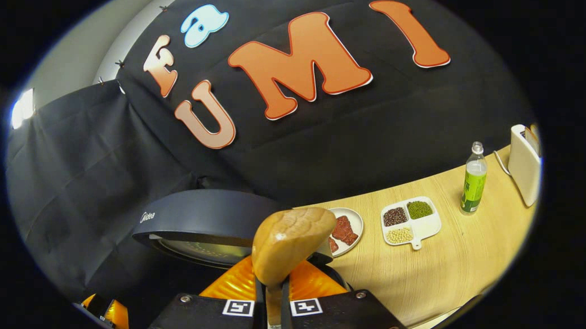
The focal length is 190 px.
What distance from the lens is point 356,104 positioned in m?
0.486

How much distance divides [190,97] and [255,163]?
414 millimetres

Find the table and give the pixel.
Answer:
(448, 268)

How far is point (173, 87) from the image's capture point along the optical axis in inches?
22.43

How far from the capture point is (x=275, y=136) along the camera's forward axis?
0.617m

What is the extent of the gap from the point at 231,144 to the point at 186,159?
34.0 centimetres

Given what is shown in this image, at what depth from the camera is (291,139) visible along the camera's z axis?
607 millimetres

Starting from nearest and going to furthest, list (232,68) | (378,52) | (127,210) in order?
(378,52) < (232,68) < (127,210)

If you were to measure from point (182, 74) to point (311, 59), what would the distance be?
49.5 cm

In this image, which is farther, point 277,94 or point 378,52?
point 277,94

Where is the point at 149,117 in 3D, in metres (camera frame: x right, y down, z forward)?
(-0.749, -0.300, 0.704)

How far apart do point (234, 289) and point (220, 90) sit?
0.644 metres

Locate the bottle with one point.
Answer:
[474,180]

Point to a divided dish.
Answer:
(410, 221)

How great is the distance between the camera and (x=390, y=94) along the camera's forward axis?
1.429 ft

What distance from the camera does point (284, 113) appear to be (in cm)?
55.7

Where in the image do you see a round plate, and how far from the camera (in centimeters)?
(346, 230), 48.2 centimeters

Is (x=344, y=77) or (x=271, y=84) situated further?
(x=271, y=84)

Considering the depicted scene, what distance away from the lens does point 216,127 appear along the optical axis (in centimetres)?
64.5

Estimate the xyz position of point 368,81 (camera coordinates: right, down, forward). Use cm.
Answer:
(22.3, -26.7, 43.5)

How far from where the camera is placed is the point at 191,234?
0.094 metres
